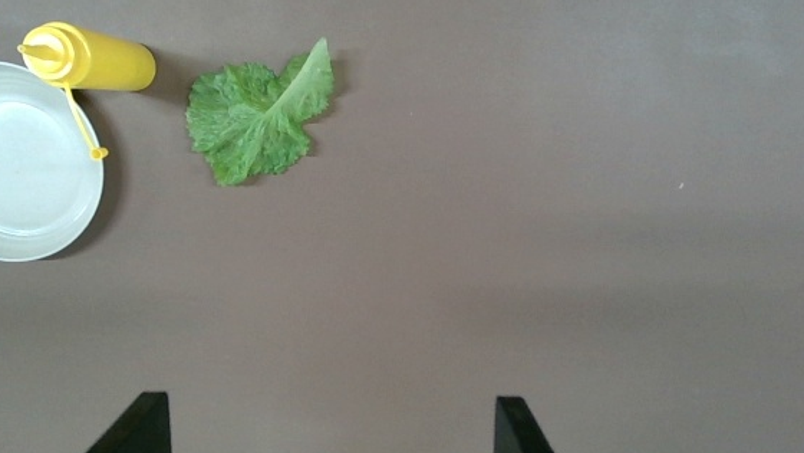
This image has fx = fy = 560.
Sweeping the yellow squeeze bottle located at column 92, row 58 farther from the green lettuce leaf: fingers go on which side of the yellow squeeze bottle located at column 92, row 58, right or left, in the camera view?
right
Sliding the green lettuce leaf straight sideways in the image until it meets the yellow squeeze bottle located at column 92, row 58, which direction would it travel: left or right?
left
